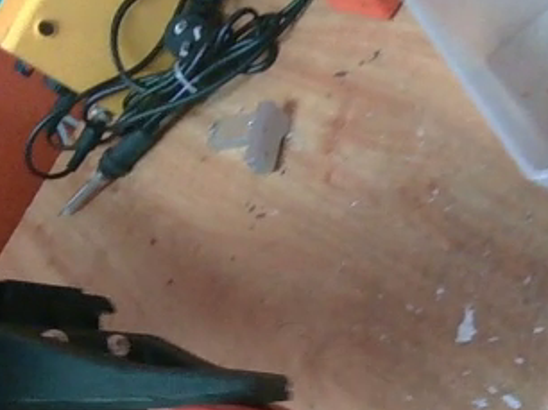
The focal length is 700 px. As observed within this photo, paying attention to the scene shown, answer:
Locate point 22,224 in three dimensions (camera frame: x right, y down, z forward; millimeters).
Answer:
(-236, 21, 691)

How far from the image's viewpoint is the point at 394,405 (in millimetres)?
330

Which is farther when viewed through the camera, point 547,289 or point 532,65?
point 532,65

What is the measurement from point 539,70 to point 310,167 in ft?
0.499

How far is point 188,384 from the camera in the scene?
15.6 cm

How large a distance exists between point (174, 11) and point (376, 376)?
0.359m

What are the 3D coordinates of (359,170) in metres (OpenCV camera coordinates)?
(0.051, -0.019, 0.413)

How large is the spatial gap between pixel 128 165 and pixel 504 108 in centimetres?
34.4

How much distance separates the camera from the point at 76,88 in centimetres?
56.8

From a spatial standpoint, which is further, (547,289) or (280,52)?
(280,52)

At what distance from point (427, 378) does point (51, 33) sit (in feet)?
1.252

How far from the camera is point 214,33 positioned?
537 mm

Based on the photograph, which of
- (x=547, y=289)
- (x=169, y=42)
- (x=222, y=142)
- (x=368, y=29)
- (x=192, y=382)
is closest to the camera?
(x=192, y=382)

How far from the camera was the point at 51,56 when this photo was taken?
550 millimetres

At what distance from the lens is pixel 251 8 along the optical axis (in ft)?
1.696

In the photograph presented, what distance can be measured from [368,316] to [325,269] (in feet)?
0.150

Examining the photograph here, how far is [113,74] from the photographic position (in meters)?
0.577

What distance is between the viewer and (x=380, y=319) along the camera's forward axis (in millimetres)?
358

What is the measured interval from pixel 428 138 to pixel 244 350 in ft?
0.541

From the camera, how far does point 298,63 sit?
1.624 feet

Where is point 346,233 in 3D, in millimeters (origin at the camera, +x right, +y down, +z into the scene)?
(42, 17, 399)

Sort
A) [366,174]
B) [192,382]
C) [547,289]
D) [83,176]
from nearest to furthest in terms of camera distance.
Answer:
[192,382], [547,289], [366,174], [83,176]
